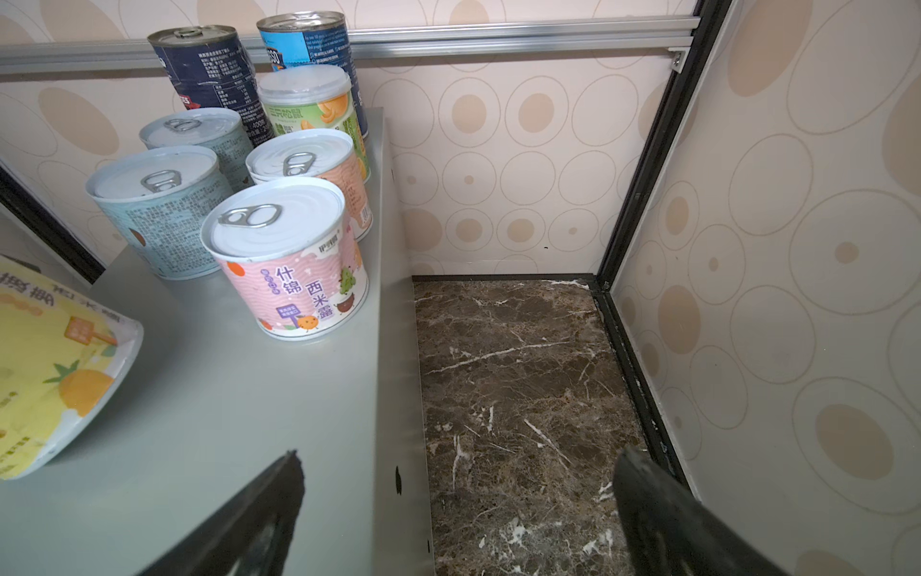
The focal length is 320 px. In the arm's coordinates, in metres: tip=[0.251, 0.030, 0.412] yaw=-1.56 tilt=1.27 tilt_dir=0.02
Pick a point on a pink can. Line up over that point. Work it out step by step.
Pink can: pixel (276, 234)
Where the gripper would land: (462, 521)
Error right in the picture ~ -0.094 m
Error up in the picture ~ 0.107 m
Picture right, in the arm's axes = (cos(yaw), sin(yaw)) = (cos(-1.56), sin(-1.56)) = (0.011, -1.000)
Picture up, in the arm's axes = (-sin(yaw), cos(yaw)) = (1.000, 0.011)
Move = error right * picture right + error up * picture up = -0.094 * (0.011, -1.000) + 0.107 * (1.000, 0.011) = (0.106, 0.095) m
Target = tip + move = (0.251, 0.030) + (0.106, 0.095) = (0.357, 0.125) m
Length of the move = sqrt(0.106**2 + 0.095**2) = 0.142 m
Lined up to begin with (within 0.02 m)? 0.142 >= 0.02, so no
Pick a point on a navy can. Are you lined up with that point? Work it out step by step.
Navy can: pixel (203, 54)
Where the gripper would land: (462, 521)
Error right in the picture ~ -0.231 m
Error up in the picture ~ 0.319 m
Picture right, in the arm's axes = (cos(yaw), sin(yaw)) = (cos(-1.56), sin(-1.56)) = (0.011, -1.000)
Picture up, in the arm's axes = (-sin(yaw), cos(yaw)) = (1.000, 0.011)
Move = error right * picture right + error up * picture up = -0.231 * (0.011, -1.000) + 0.319 * (1.000, 0.011) = (0.316, 0.235) m
Target = tip + move = (0.251, 0.030) + (0.316, 0.235) = (0.567, 0.265) m
Length of the move = sqrt(0.316**2 + 0.235**2) = 0.394 m
Lined up (within 0.02 m)? 0.394 >= 0.02, so no
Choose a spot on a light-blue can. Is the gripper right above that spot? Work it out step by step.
Light-blue can: pixel (158, 190)
Where the gripper would land: (462, 521)
Error right in the picture ~ -0.191 m
Error up in the picture ~ 0.157 m
Picture right, in the arm's axes = (cos(yaw), sin(yaw)) = (cos(-1.56), sin(-1.56)) = (0.011, -1.000)
Picture up, in the arm's axes = (-sin(yaw), cos(yaw)) = (1.000, 0.011)
Move = error right * picture right + error up * picture up = -0.191 * (0.011, -1.000) + 0.157 * (1.000, 0.011) = (0.155, 0.193) m
Target = tip + move = (0.251, 0.030) + (0.155, 0.193) = (0.406, 0.223) m
Length of the move = sqrt(0.155**2 + 0.193**2) = 0.248 m
Lined up (within 0.02 m)? 0.248 >= 0.02, so no
